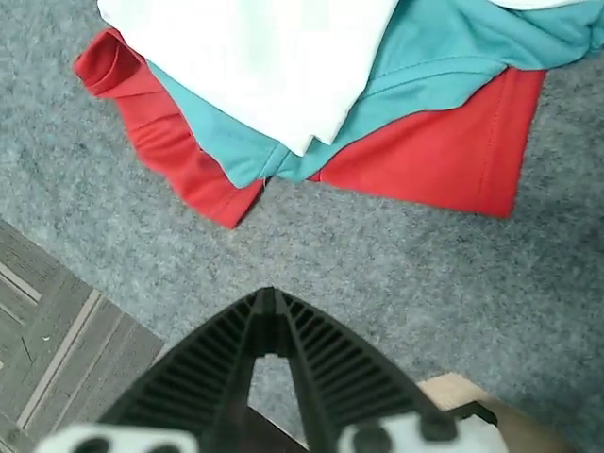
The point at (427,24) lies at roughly 219 millimeters from the camera.
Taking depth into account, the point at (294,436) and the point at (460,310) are 128 millimeters apart.
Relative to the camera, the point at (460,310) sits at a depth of 238 millimeters.
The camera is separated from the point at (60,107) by 286 millimeters.
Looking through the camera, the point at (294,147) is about 219 millimeters away.
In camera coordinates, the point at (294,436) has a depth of 267 millimeters.
